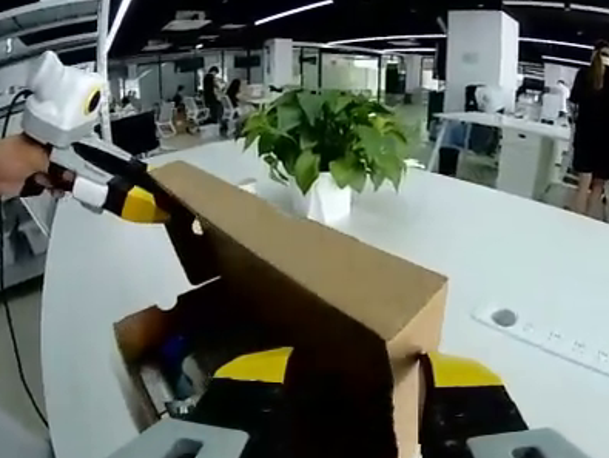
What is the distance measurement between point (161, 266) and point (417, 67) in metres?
5.872

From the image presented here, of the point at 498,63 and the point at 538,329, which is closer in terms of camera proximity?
the point at 538,329

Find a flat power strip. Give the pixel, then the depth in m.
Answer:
(560, 343), 0.336 m

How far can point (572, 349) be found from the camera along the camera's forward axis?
31.8 cm

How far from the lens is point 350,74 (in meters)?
5.494

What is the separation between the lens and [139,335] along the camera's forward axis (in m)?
0.344

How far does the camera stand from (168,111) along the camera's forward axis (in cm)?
501.6

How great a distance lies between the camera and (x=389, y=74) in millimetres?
5290

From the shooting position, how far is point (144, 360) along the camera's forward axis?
1.134 ft

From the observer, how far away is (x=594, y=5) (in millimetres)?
2470

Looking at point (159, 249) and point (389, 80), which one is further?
point (389, 80)

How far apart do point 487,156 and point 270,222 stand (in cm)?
429.2

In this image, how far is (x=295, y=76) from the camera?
5696 millimetres

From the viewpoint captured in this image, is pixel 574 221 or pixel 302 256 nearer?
pixel 302 256

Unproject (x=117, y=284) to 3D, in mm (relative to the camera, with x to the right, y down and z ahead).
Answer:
(-357, 110, 542)

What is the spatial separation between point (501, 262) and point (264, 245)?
552 millimetres

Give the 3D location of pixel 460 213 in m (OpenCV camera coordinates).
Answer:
(0.396, -0.035, 0.765)

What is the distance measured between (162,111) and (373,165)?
17.696ft
